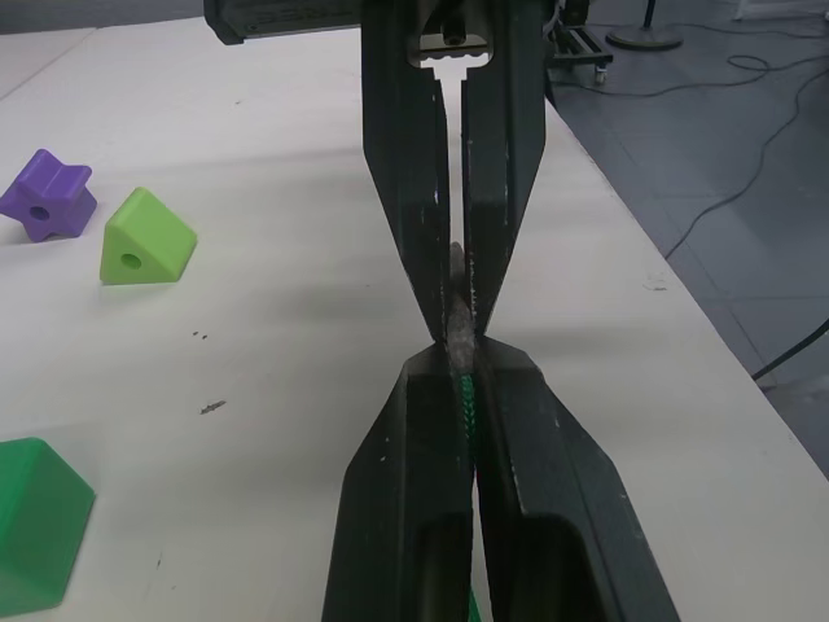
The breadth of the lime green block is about 1.5 in.
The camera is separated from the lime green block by 7.8 in.
